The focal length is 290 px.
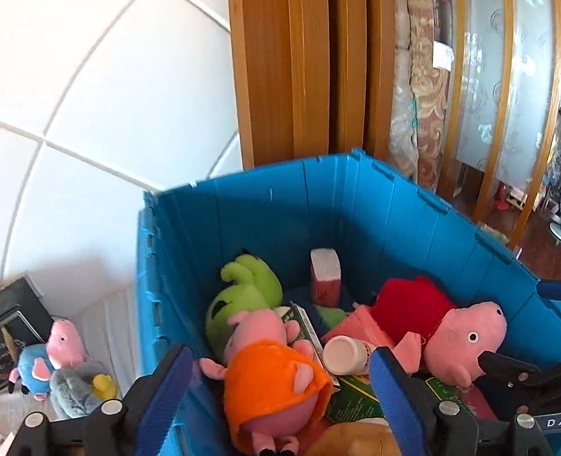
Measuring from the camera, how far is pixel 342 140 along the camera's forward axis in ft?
2.56

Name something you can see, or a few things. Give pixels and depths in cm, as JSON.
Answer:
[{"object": "red dress", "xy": [415, 307], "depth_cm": 34.1}, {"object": "grey plush", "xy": [80, 388], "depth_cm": 35.6}, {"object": "orange dress", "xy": [274, 378], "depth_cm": 23.0}, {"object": "green plush", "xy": [246, 293], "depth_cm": 43.1}, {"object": "blue bin", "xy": [374, 217], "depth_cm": 52.6}]

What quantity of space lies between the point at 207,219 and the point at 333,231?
0.28 meters

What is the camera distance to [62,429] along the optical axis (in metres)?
0.05

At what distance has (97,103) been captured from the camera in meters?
0.49

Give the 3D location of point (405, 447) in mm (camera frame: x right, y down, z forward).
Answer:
(39, 65, 64)

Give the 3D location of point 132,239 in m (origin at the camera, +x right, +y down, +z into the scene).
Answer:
(-0.371, 0.020, 0.667)

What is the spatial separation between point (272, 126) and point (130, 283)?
1.740ft

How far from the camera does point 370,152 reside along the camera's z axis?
88.6cm

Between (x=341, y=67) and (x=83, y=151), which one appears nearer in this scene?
(x=83, y=151)

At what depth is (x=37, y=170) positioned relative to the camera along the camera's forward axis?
0.45m

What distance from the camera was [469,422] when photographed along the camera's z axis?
0.06m

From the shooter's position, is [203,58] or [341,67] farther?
[341,67]

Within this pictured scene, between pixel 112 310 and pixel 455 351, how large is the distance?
69.8cm

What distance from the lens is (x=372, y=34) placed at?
2.248 ft

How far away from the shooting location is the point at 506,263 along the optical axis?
0.921 feet

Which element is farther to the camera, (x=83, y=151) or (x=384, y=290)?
(x=83, y=151)

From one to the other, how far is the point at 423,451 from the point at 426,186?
3.862ft
